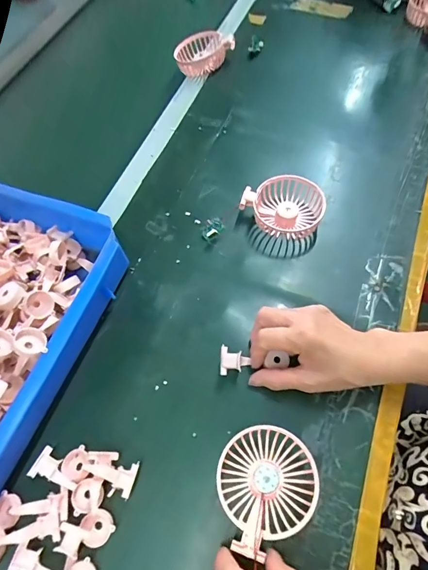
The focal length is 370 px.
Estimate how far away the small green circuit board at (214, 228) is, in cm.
48.1
